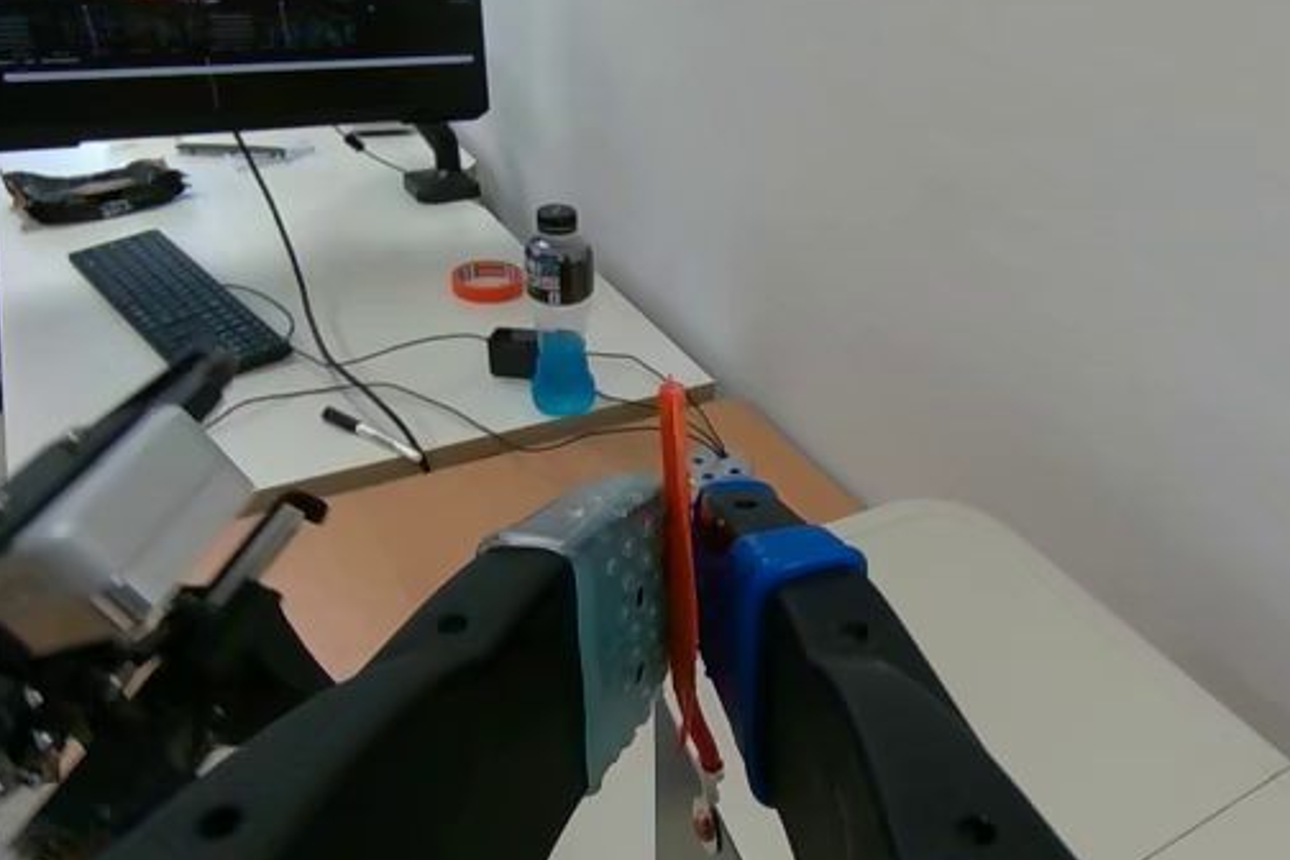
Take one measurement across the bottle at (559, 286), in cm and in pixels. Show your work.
Actual span ≈ 22.0 cm
Endpoints: (558, 205), (562, 413)
Span in pixels = √((562 − 558)² + (413 − 205)²) = 208 px
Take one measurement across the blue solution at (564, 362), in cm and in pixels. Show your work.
Actual span ≈ 8.7 cm
Endpoints: (564, 331), (564, 413)
Span in pixels = 413 − 331 = 82 px
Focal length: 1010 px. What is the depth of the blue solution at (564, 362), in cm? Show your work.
Depth = focal length × actual span / span in pixels = 1010 × 8.7 / 82 = 107.2 cm
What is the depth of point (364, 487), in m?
0.962
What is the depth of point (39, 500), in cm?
19.9
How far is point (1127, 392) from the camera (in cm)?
71.4
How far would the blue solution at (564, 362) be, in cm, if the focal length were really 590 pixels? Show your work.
Depth = focal length × actual span / span in pixels = 590 × 8.7 / 82 = 62.6 cm
